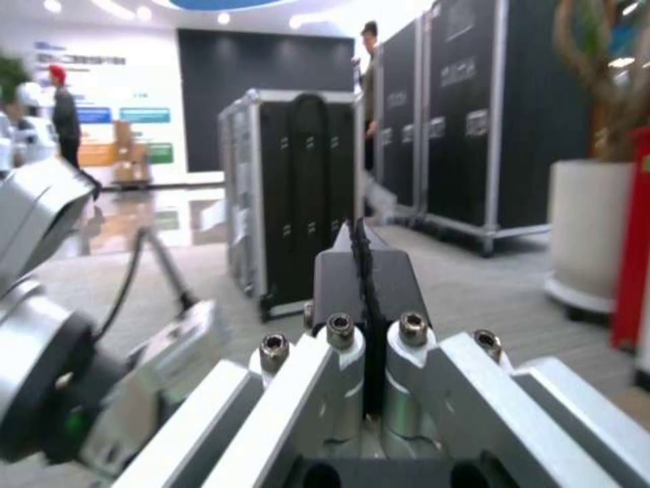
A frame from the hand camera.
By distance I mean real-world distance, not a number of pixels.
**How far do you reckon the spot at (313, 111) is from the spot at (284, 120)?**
About 0.4 feet.

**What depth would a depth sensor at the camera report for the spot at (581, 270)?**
About 4.4 feet.

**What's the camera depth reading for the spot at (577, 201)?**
About 4.3 feet.

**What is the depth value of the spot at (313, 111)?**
About 4.6 feet.

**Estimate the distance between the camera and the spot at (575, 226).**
About 4.4 feet.

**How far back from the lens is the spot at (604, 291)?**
About 4.2 feet.

